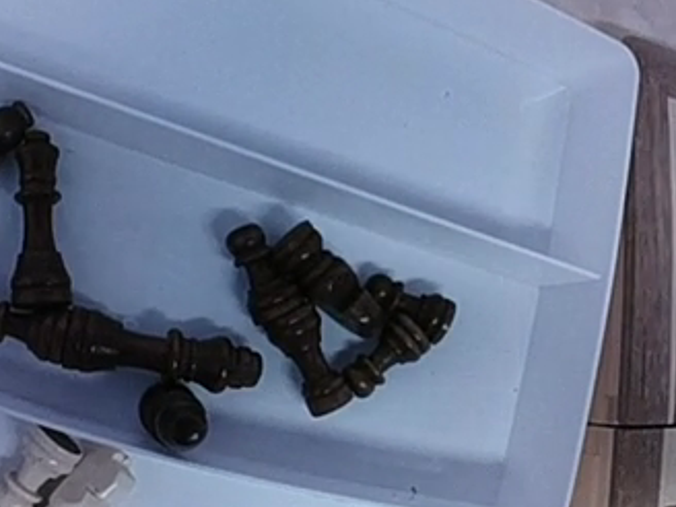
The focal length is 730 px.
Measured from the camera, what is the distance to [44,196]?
0.19m

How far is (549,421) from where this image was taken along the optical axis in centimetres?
22.0

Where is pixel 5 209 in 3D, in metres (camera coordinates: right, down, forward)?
(-0.095, -0.011, 0.193)

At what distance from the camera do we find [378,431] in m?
0.22

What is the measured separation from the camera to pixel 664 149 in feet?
0.81

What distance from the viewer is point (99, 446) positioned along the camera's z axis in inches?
7.34

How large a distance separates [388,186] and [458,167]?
1.05 inches

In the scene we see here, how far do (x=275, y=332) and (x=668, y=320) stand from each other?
137mm

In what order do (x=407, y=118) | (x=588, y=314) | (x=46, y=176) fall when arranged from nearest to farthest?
(x=46, y=176)
(x=588, y=314)
(x=407, y=118)

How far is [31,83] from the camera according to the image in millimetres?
179

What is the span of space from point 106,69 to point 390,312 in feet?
0.37

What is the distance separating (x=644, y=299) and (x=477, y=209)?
0.217ft

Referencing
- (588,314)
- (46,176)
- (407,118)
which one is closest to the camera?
(46,176)

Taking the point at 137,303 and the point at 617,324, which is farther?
the point at 617,324

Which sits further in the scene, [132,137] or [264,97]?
[264,97]

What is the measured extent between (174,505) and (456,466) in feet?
0.30

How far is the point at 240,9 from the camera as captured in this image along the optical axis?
0.22 metres

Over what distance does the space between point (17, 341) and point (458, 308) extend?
0.14m

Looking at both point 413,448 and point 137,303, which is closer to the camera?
point 137,303

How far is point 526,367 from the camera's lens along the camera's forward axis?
23.7 centimetres

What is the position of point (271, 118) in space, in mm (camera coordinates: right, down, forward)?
(-21, -42, 224)

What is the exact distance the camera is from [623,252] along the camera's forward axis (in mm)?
237

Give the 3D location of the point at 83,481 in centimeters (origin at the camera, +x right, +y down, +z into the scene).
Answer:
(-6.9, 6.2, 18.2)
